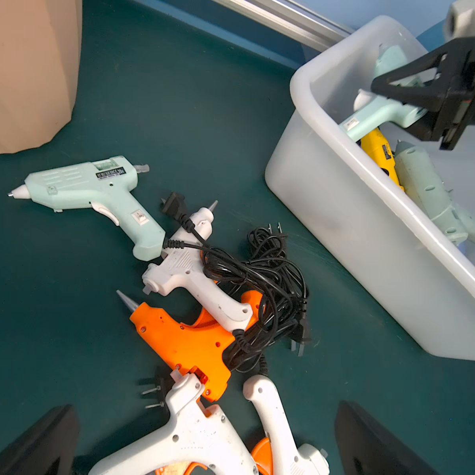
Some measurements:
Q: Sorting the solid orange glue gun located at column 191, row 347 and the white glue gun located at column 180, row 269 by pixel row counted from the top, smallest first, which ends up first in the list: the white glue gun located at column 180, row 269 or the solid orange glue gun located at column 191, row 347?
A: the white glue gun
Q: If y increases upward from the bottom of the image, is the y of the white glue gun located at column 180, row 269 minus the y of the solid orange glue gun located at column 191, row 347 negative or positive?
A: positive
